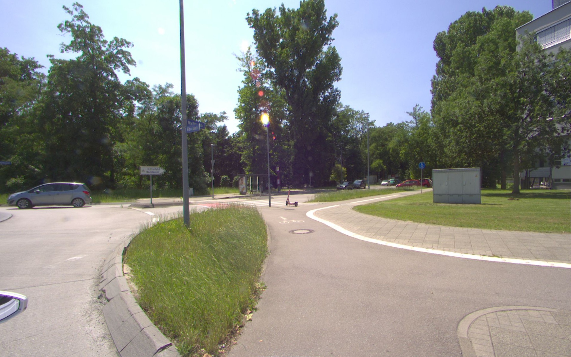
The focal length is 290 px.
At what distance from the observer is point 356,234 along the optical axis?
7653 mm

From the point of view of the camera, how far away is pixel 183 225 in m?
8.86

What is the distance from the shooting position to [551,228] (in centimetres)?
721

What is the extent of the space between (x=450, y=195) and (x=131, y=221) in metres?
14.4

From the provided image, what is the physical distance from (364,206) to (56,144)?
35.9m

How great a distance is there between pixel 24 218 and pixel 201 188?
22813 mm

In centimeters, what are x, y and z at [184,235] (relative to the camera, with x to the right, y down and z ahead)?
(-252, 123, 727)

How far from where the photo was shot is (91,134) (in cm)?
3147

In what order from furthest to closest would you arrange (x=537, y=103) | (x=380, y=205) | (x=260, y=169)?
(x=260, y=169) > (x=537, y=103) > (x=380, y=205)

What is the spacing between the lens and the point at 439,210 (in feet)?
38.4

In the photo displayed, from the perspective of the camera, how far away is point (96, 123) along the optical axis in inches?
1256

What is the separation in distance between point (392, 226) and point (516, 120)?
59.5 feet

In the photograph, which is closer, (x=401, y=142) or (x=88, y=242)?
(x=88, y=242)

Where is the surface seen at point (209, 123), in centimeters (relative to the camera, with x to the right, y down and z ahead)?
(-1412, -1078, 5427)

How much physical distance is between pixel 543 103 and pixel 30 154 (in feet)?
159

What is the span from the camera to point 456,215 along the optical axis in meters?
9.87

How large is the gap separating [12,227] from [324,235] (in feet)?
32.8

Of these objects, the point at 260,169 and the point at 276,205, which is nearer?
the point at 276,205

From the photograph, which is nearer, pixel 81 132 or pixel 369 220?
pixel 369 220

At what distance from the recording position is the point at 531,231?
23.1 ft

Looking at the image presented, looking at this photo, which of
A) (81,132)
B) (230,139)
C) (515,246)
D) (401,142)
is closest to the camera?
(515,246)

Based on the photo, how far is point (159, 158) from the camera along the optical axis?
3712 centimetres

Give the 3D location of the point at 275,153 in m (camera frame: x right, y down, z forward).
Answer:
(-1.61, -4.67, 47.03)
